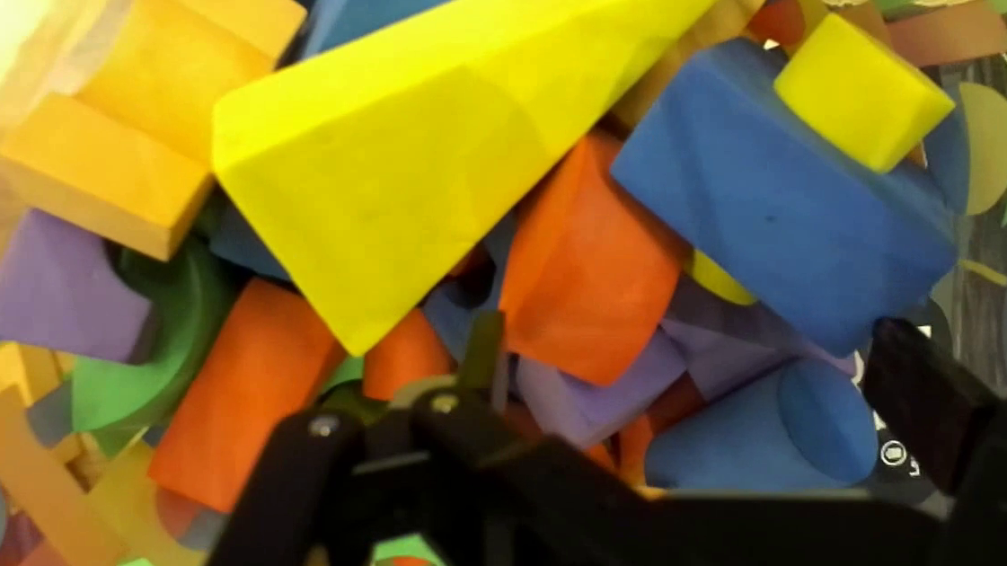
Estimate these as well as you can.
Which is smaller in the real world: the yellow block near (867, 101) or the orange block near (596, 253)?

The yellow block.

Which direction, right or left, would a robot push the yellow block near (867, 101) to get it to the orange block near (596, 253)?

Left.

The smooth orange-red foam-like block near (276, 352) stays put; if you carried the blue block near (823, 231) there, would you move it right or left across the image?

Left.

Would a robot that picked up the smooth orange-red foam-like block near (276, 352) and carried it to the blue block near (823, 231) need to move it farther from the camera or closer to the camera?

Closer.

